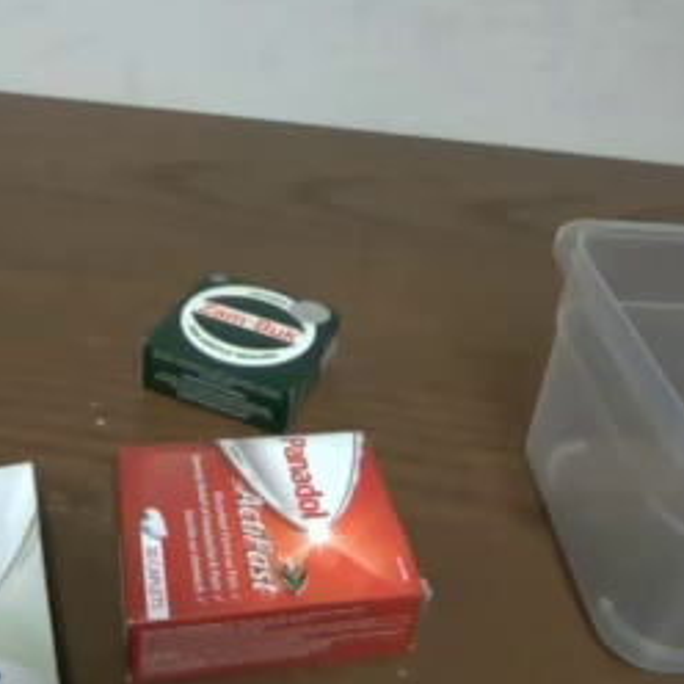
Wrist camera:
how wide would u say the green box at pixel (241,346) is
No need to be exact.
Maybe 0.07 meters.
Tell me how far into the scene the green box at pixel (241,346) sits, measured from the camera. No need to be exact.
The camera is 0.36 meters from the green box at pixel (241,346).
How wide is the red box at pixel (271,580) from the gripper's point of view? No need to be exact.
0.09 meters or so.
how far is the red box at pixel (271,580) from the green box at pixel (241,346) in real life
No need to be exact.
About 0.12 meters.
